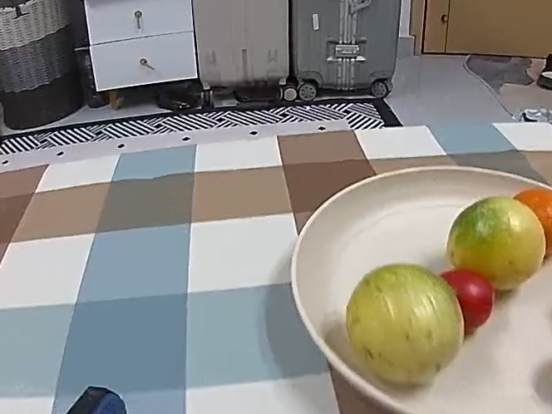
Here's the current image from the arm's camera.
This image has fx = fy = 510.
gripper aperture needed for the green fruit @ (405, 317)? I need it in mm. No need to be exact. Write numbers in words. forty-eight millimetres
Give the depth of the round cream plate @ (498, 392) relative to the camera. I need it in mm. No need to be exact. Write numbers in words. two hundred seventeen millimetres
